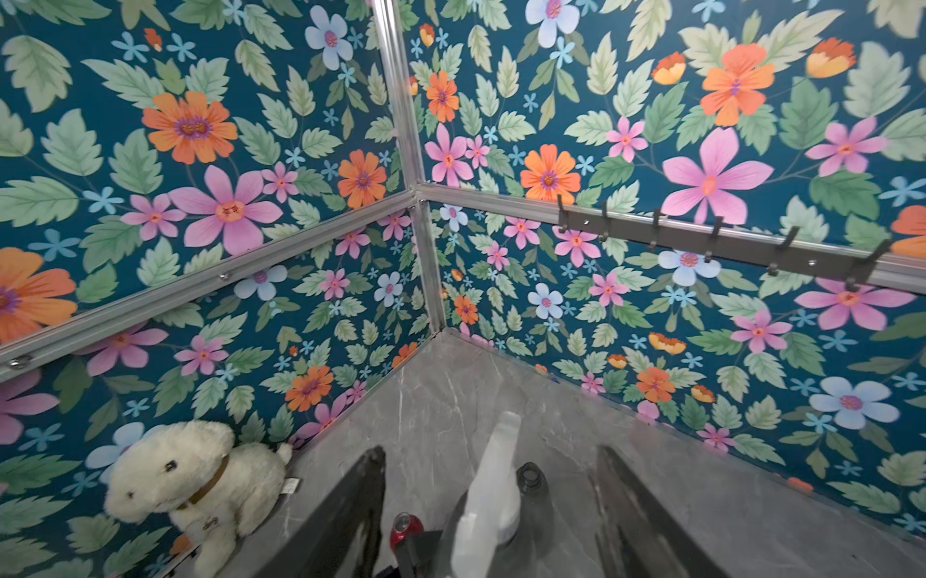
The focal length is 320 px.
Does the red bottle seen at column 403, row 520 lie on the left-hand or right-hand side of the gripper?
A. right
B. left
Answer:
B.
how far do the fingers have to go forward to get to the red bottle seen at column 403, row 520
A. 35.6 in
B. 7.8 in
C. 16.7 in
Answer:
B.
